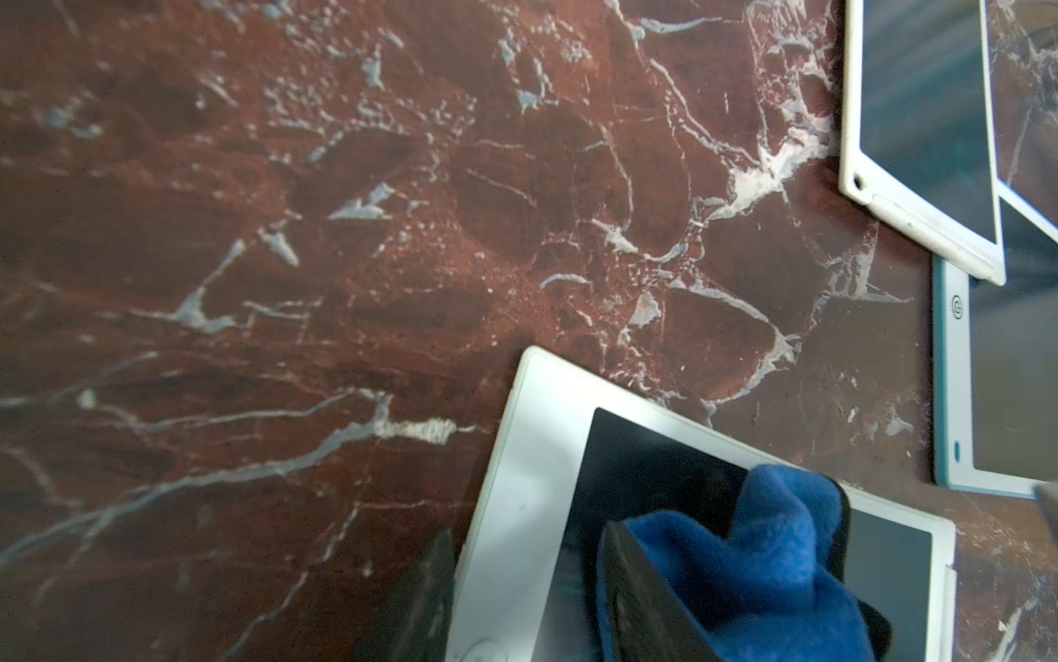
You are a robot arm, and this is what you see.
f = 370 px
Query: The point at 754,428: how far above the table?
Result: around 0.0 cm
